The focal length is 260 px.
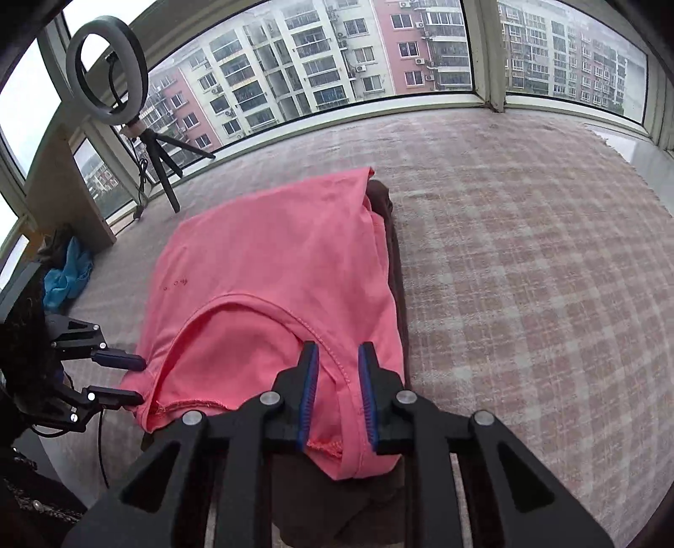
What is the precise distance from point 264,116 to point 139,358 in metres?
0.518

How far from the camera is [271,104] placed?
447mm

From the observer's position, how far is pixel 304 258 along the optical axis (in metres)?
0.167

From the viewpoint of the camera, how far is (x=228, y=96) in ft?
1.397

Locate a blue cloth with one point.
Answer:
(68, 274)

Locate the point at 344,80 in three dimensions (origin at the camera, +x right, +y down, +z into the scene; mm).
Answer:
(14, -400, 401)

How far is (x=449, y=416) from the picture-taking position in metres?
0.068

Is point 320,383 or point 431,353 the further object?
point 431,353

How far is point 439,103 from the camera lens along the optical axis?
1.277 feet

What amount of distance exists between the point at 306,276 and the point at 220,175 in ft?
1.471

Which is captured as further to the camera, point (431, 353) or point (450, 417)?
point (431, 353)

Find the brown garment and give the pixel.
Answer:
(394, 261)

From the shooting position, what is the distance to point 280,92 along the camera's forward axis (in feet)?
1.396

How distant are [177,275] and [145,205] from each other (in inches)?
21.97

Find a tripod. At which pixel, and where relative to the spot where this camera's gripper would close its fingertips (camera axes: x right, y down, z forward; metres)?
[152,145], offset (-0.365, -0.306, 0.232)

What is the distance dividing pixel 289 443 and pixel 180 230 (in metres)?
0.295

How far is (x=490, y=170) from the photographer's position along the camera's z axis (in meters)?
0.261

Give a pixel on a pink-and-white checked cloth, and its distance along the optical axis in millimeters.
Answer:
(527, 253), 188 millimeters

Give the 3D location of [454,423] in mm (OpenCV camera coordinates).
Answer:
(36, 43, 66)

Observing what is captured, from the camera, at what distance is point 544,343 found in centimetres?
14.3

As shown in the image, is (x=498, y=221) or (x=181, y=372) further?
(x=498, y=221)
